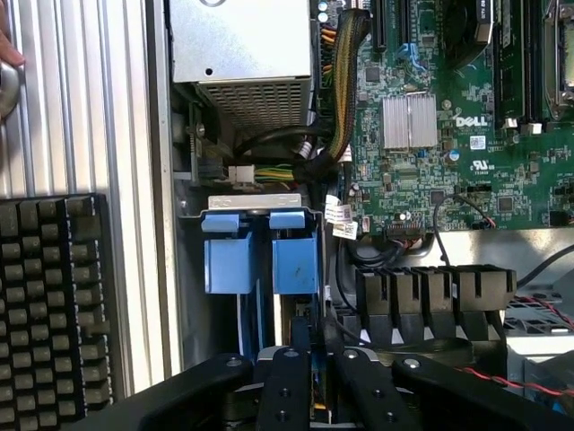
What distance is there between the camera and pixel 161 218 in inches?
13.21

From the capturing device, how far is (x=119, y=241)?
33.7 centimetres

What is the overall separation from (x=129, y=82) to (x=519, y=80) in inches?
13.27

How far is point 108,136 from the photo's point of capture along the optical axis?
33.4cm

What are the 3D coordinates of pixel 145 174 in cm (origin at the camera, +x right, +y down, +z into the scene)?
(-13.4, -4.3, 33.5)

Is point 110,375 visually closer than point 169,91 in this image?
No

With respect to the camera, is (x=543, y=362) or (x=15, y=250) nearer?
(x=543, y=362)

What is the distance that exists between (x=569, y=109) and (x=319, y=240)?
0.906 ft

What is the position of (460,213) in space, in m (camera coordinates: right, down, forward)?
(0.150, -0.005, 0.303)

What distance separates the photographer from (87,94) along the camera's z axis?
33.3cm

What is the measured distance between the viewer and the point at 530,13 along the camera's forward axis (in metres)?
0.29

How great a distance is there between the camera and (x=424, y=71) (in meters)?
0.30

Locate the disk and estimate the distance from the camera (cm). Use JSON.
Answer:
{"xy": [295, 267], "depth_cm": 17.0}

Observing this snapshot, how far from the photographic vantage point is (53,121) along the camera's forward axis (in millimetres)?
334

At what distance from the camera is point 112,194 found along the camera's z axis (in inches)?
13.21

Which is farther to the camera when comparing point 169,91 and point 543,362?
point 543,362

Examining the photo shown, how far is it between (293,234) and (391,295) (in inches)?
3.89

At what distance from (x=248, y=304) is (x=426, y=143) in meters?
0.20
